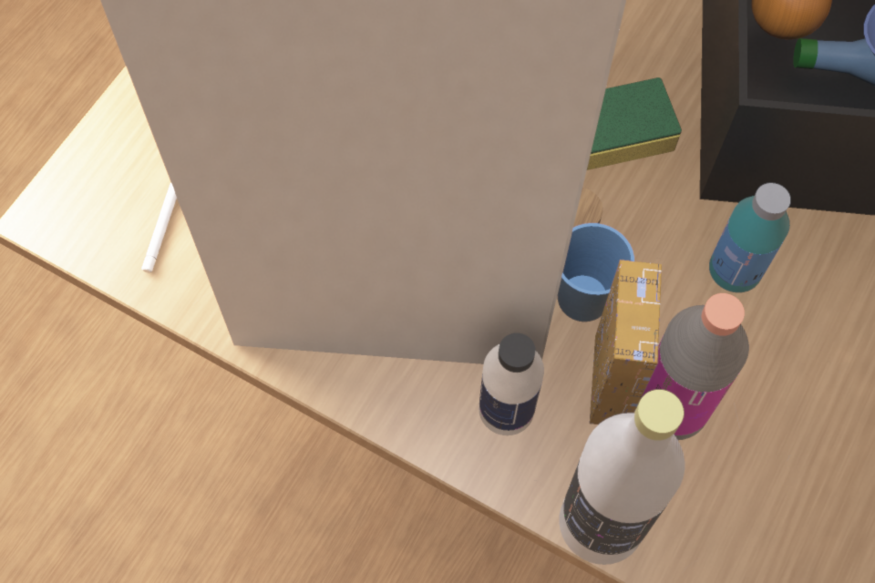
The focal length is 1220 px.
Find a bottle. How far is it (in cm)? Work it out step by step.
Pixel: (623, 480)
Edges: (581, 457), (674, 495)
Span in the image = √((674 − 581)² + (495 − 457)²) = 100 px
Physical span ≈ 7.3 cm
Depth = focal length × physical span / span in the image = 1220 × 7.3 / 100 = 89.1 cm
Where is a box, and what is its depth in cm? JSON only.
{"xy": [626, 341], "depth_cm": 97.3}
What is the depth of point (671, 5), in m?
1.316
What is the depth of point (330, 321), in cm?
107.5
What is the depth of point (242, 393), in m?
1.763
